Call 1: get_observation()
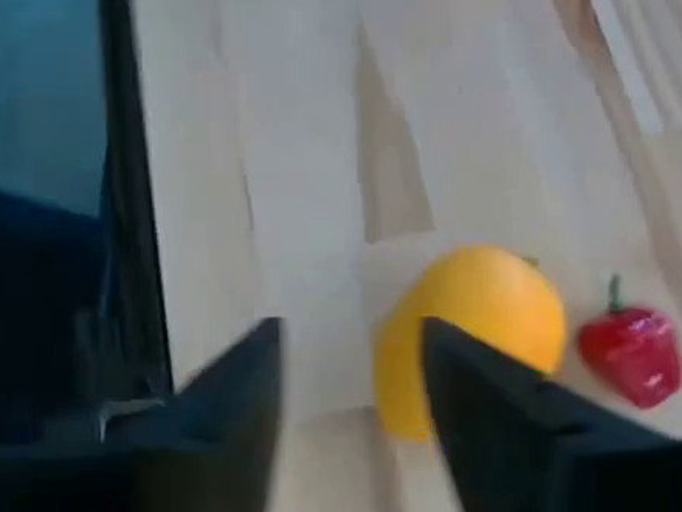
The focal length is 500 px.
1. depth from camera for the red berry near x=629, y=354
Estimated at 184 mm.
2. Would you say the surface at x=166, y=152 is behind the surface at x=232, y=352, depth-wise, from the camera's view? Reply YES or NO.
YES
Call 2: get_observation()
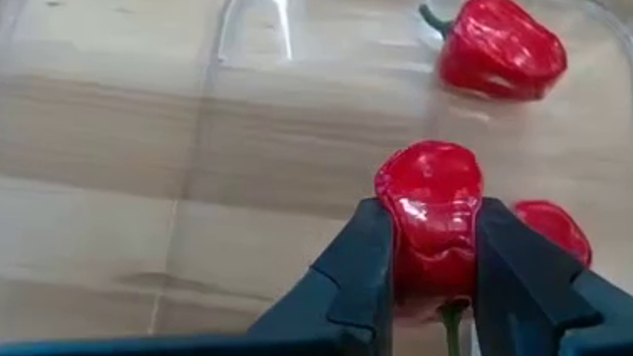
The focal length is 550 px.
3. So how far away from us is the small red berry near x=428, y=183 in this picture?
The depth is 101 mm.
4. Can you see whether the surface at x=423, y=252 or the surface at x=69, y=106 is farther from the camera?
That's the surface at x=69, y=106.
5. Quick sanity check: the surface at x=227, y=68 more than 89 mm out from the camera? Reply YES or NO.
YES
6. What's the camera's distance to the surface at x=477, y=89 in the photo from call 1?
It's roughly 233 mm from the lens.
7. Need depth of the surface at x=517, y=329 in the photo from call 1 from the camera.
Approximately 164 mm.
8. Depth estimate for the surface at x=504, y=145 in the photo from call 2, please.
Its depth is about 171 mm.
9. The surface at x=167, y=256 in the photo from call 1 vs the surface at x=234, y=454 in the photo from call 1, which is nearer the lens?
The surface at x=234, y=454 in the photo from call 1 is the nearer one.
